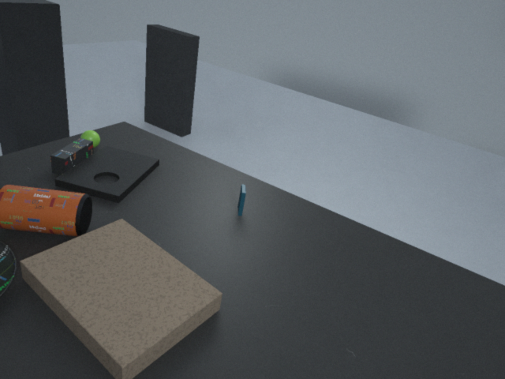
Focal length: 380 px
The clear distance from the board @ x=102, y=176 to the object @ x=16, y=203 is 2.6 inches.
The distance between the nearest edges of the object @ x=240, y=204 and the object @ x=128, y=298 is 7.5 inches.
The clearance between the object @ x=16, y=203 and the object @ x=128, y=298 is 0.7 inches.
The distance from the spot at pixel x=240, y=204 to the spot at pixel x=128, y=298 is 11.4 inches.
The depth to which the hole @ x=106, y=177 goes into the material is 0.3 inches.
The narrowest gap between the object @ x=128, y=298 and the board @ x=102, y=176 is 3.6 inches.
